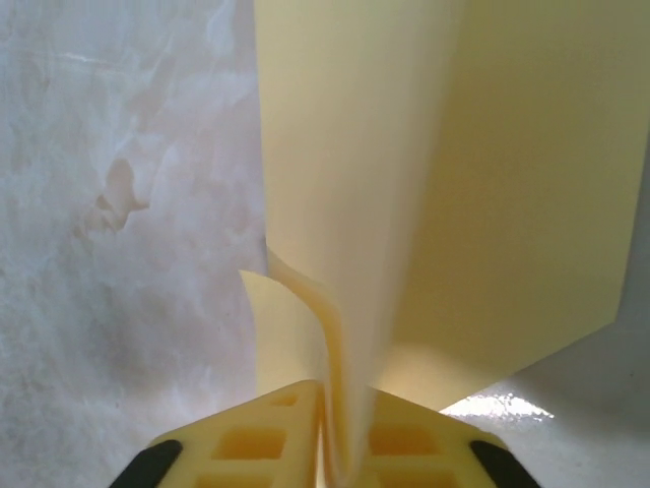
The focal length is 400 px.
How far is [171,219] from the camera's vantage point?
0.16 metres

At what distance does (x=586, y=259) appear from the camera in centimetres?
8.1

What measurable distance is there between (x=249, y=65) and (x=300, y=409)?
0.331 ft

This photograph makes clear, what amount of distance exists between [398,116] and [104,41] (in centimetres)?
13.9

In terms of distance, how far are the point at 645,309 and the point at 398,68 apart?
2.86 inches

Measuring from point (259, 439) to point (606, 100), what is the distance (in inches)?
3.49

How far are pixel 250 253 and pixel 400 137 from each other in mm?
67

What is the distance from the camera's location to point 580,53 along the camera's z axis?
0.07 meters

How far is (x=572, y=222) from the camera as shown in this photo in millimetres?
81

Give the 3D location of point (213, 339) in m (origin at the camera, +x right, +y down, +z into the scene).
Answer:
(-0.045, 0.036, 0.160)

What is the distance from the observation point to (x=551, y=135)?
0.263 ft

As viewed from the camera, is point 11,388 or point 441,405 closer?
point 441,405

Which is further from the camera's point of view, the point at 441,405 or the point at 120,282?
the point at 120,282

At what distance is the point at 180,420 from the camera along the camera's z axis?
18.9 cm

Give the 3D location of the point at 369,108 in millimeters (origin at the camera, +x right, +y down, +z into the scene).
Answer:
(11, -35, 100)

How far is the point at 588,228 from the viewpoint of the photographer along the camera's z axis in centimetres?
8.0

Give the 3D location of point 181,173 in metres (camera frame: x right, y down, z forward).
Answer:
(-0.055, -0.029, 0.151)

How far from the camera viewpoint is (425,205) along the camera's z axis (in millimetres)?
97

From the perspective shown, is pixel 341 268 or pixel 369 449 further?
pixel 341 268

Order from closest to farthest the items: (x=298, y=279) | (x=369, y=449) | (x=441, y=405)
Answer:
(x=369, y=449), (x=441, y=405), (x=298, y=279)

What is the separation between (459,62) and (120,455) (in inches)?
10.75

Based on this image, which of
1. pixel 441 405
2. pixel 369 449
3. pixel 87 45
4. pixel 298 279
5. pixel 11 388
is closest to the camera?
pixel 369 449

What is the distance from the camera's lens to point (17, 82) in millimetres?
217
